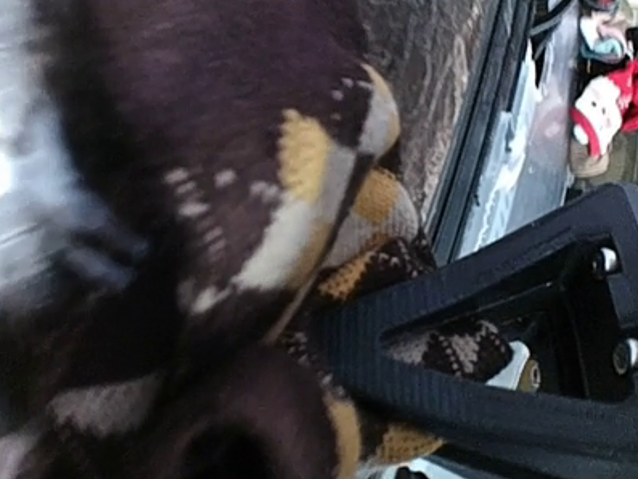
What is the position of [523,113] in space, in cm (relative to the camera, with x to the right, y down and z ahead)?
(11.7, -7.0, 29.5)

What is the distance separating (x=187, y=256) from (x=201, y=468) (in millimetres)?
34

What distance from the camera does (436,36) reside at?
0.538ft

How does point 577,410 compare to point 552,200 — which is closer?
point 577,410

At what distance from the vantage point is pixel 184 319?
8.8cm

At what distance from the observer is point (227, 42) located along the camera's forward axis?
0.267 feet

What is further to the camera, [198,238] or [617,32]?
[617,32]

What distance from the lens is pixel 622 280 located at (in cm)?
10.2

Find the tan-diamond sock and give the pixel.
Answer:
(269,190)

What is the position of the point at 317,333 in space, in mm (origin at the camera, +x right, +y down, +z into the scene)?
(0, 19, 112)

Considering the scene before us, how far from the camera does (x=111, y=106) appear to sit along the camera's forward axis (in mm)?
67

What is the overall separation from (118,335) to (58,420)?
1.6 centimetres

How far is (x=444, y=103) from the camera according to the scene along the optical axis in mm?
181

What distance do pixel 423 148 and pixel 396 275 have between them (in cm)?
5.6

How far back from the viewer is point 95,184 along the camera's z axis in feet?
0.22

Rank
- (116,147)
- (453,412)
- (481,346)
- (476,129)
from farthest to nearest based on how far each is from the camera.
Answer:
(476,129)
(481,346)
(453,412)
(116,147)

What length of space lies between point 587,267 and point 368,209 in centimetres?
5.3

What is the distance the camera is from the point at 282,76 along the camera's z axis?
9.2 centimetres
